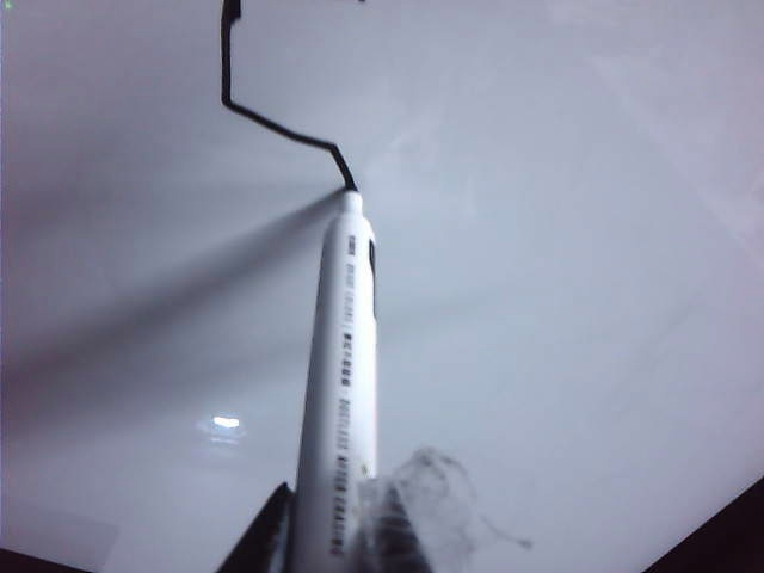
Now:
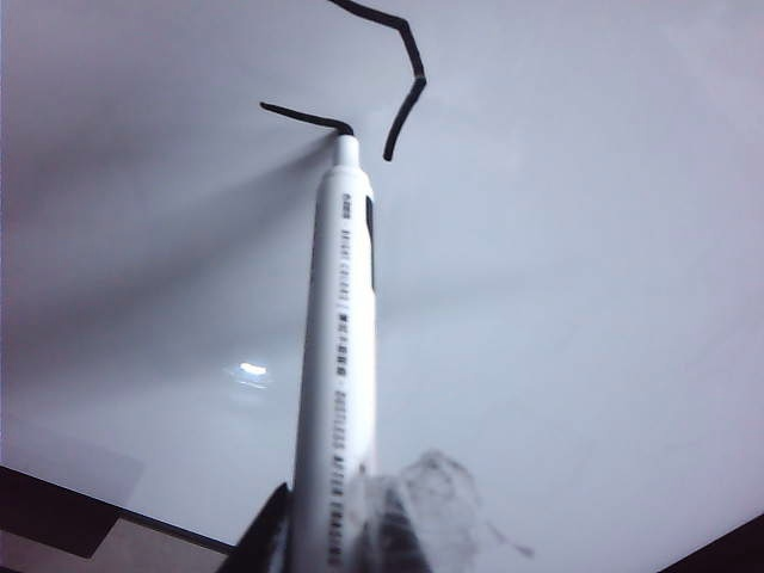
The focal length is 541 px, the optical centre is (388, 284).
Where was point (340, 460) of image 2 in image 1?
moved
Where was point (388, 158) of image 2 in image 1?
hidden
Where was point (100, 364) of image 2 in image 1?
[74, 430]
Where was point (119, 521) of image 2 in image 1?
out of view
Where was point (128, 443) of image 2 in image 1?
[101, 507]
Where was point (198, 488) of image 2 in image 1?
[173, 548]
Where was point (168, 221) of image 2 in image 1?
[142, 293]
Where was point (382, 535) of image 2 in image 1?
on the gripper
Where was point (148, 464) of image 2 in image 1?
[122, 528]
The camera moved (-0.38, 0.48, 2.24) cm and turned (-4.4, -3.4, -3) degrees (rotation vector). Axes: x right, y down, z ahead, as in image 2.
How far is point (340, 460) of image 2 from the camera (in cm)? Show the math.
Match in image 1: it moved, so can't triangulate
Depth ≈ 9.4 cm
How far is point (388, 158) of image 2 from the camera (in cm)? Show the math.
Match in image 1: hidden, so can't triangulate
Depth ≈ 16.5 cm
